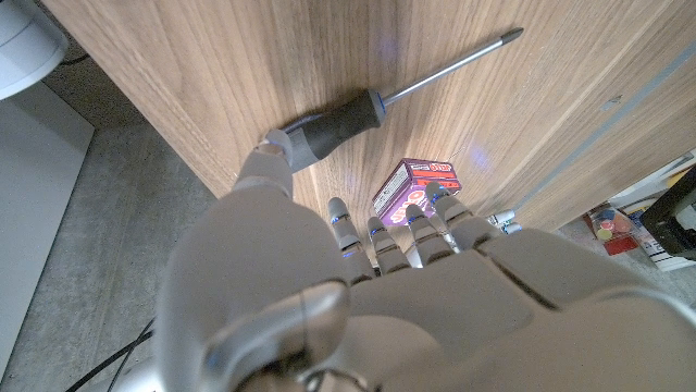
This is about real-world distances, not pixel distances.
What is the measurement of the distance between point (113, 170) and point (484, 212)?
136.2 centimetres

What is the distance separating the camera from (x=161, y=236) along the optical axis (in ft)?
3.003

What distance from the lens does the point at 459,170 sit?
1.033 ft

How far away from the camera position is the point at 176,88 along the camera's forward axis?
0.164 meters

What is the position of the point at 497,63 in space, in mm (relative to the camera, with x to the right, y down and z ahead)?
(119, -106, 193)

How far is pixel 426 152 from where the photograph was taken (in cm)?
27.1

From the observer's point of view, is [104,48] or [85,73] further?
[85,73]

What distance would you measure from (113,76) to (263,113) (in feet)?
0.296

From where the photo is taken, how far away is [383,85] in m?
0.191

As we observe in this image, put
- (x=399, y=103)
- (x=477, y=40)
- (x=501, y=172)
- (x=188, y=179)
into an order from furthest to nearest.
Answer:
(x=188, y=179) > (x=501, y=172) > (x=399, y=103) > (x=477, y=40)

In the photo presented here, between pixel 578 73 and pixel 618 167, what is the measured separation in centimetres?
30.5

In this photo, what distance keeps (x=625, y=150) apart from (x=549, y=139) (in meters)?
0.173

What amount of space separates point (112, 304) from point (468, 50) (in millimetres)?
1118

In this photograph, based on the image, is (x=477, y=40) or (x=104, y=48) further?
(x=477, y=40)

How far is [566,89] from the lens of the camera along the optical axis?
23.1 cm

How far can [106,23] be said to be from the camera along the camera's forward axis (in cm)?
12.9

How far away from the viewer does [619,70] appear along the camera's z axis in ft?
0.730

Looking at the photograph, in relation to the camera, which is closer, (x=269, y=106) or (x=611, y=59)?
(x=269, y=106)

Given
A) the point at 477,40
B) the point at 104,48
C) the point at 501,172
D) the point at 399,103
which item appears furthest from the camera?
the point at 501,172

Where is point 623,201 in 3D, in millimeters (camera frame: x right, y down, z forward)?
(863, -18, 757)

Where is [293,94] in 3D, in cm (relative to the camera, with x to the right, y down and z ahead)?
(-4.3, -8.0, 18.3)

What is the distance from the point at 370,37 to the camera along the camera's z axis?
0.159 metres

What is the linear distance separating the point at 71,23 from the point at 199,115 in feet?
0.229
